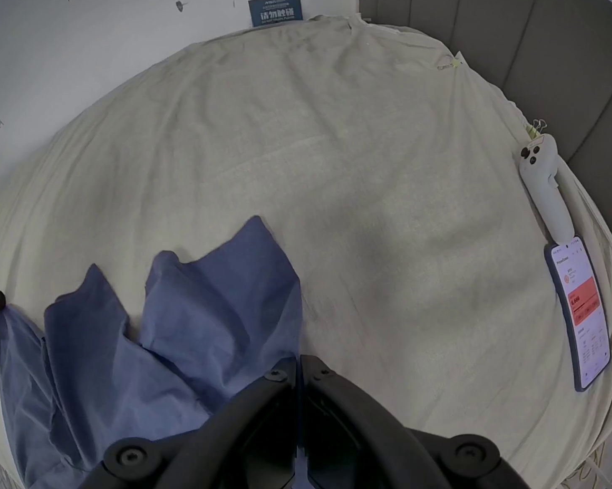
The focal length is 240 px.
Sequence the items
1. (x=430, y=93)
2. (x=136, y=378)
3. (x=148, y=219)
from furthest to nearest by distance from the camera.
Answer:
(x=430, y=93)
(x=148, y=219)
(x=136, y=378)

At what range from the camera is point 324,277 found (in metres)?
0.172

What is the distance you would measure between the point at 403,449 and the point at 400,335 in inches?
4.60

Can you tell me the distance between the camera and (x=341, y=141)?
0.229m

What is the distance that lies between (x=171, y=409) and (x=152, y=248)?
14.5cm

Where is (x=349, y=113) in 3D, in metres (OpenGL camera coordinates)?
(0.050, 0.153, -0.249)

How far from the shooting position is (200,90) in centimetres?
33.0

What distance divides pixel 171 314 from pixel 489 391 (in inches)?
10.03

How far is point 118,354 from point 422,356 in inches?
9.80

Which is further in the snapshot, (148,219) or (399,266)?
(148,219)

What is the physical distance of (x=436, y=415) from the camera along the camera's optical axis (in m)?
0.122

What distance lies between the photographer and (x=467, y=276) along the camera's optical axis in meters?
0.161

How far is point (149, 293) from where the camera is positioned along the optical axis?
0.169 meters

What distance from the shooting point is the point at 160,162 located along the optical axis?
0.249m

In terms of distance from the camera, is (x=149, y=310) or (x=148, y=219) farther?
(x=148, y=219)

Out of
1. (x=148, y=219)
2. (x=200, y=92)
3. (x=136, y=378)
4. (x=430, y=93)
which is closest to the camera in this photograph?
(x=136, y=378)

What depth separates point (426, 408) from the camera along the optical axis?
4.95 inches

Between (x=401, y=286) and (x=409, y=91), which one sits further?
(x=409, y=91)

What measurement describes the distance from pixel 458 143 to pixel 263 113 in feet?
0.764

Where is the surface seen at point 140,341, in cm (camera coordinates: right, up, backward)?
(-13.9, -7.9, -15.7)

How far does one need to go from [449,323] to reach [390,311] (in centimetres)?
4.8

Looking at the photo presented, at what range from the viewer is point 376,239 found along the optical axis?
7.10 inches

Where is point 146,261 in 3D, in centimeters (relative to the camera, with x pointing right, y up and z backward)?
(-15.1, -1.4, -19.2)
